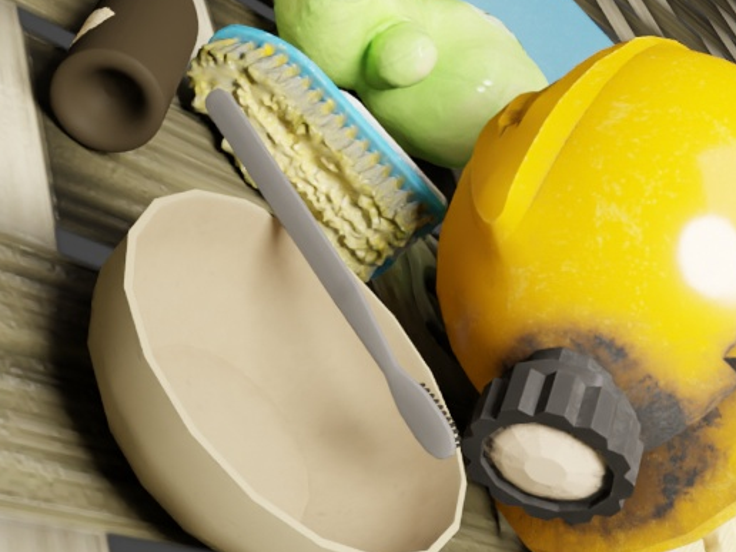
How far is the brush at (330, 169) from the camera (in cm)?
61.8
